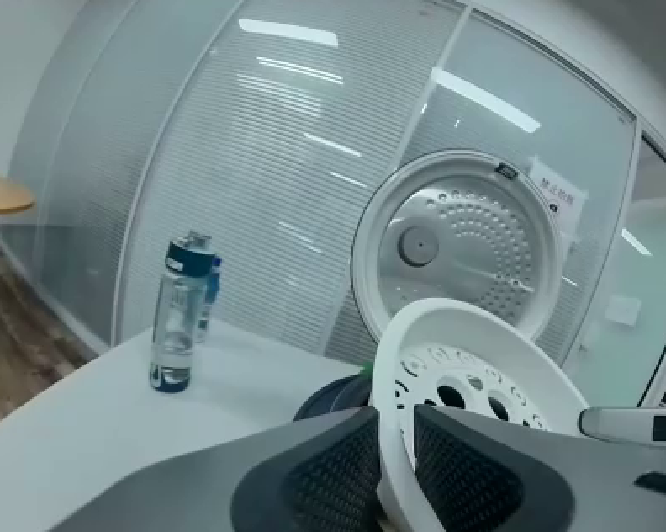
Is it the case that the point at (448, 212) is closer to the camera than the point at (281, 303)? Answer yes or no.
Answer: Yes.
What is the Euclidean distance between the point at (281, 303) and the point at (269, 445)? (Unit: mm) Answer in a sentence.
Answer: Between the point at (281, 303) and the point at (269, 445), the distance is 976 mm.
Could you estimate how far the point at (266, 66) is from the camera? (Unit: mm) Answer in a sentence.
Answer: The camera's distance to the point at (266, 66) comes out to 1008 mm.
